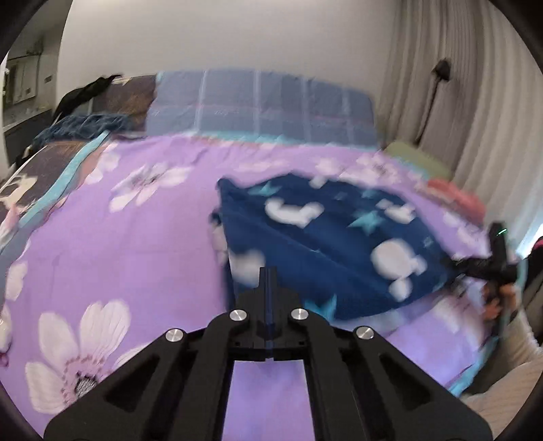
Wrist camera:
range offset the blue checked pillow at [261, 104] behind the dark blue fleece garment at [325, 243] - 78.4 cm
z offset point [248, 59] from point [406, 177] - 21.1 cm
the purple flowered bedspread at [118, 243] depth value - 27.7 cm
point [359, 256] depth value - 24.6 cm
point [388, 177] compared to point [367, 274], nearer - point [367, 274]
